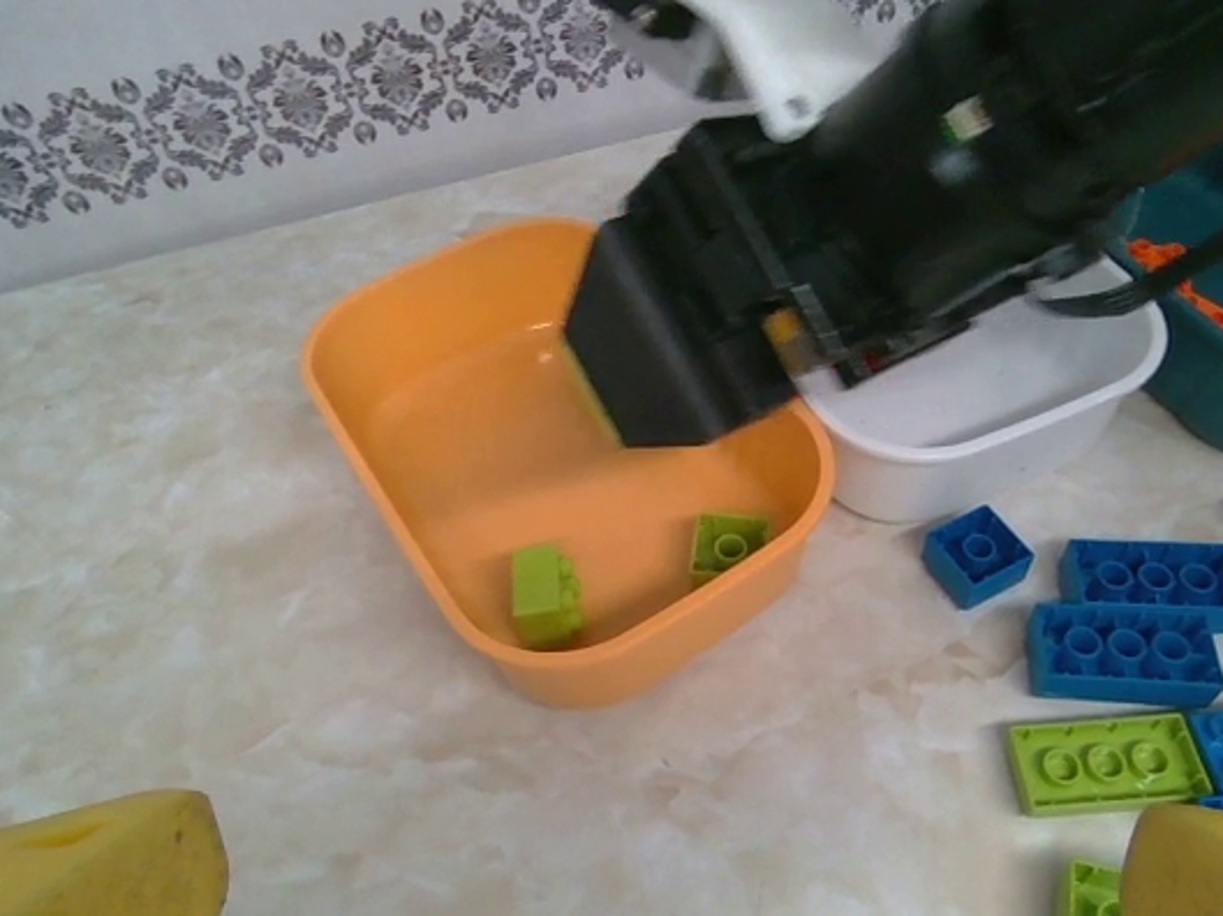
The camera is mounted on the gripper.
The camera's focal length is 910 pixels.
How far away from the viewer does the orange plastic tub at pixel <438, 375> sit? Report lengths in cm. Around 47.7 cm.
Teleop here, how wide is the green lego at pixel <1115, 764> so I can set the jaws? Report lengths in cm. Around 3.2 cm.
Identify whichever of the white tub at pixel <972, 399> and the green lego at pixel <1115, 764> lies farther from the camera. The white tub.
